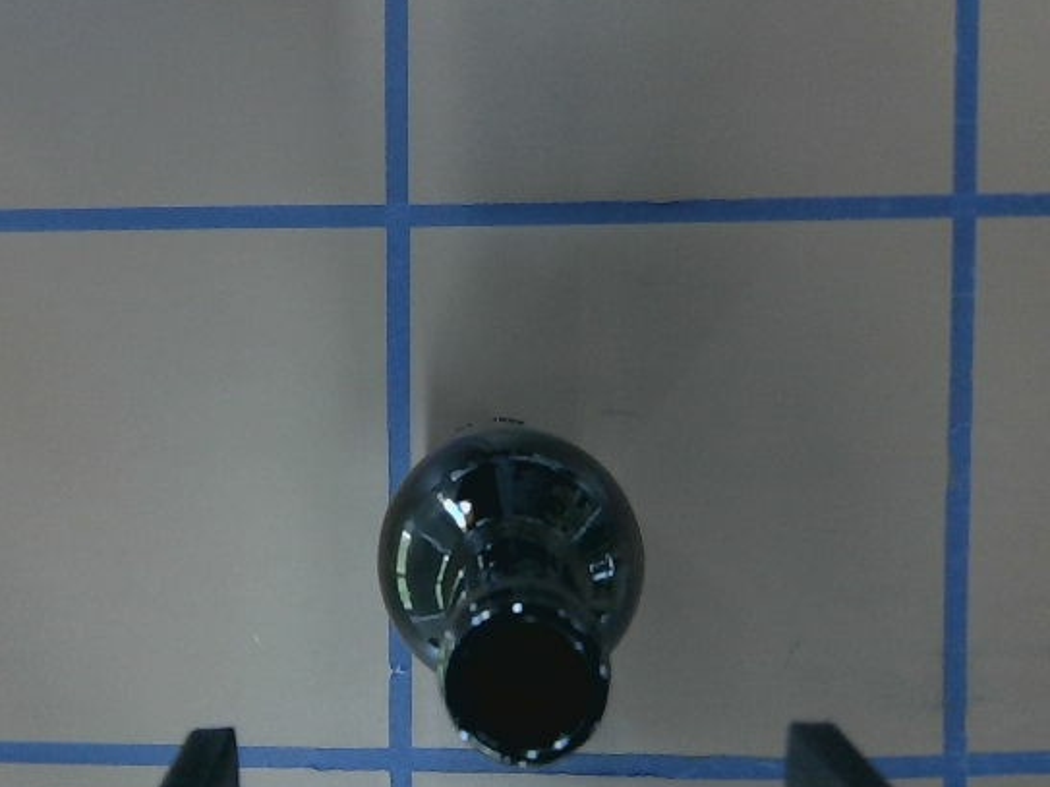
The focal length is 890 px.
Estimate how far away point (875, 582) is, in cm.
38.7
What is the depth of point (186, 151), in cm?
39.0
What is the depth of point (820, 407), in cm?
38.4
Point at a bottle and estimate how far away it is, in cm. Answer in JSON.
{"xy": [532, 600], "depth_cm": 14.6}
